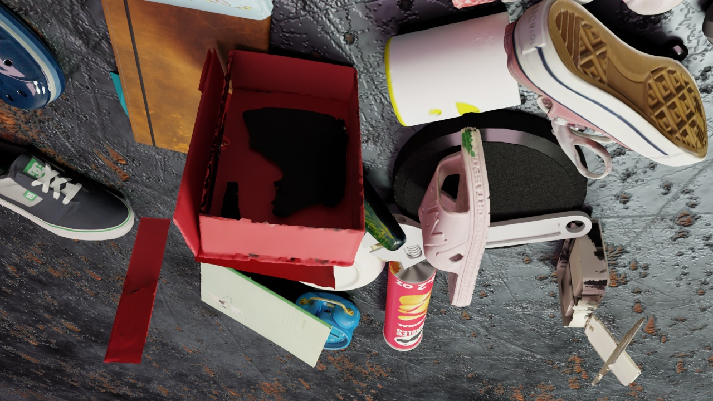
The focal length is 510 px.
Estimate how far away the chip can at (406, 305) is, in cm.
80.5
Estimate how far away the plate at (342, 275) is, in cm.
78.4
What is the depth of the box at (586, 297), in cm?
62.3
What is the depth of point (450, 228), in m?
0.52
